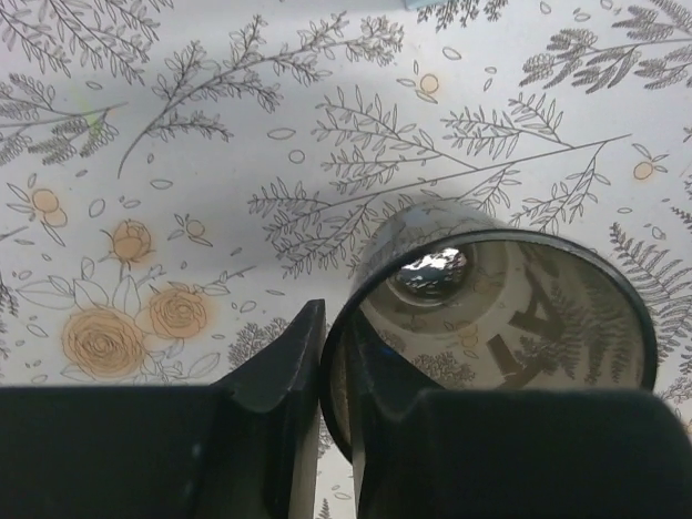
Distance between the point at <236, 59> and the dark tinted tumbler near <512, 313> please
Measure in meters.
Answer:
Approx. 0.159 m.
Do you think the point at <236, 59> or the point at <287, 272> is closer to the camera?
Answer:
The point at <236, 59>.
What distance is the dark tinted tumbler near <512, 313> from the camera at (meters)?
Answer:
Approx. 0.196 m.
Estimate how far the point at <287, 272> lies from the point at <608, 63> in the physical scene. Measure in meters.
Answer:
Approx. 0.163 m.
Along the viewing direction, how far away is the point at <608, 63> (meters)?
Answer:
Approx. 0.181 m.
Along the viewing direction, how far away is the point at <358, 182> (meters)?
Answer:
Approx. 0.191 m.
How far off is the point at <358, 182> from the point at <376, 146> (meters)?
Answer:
Approx. 0.017 m.
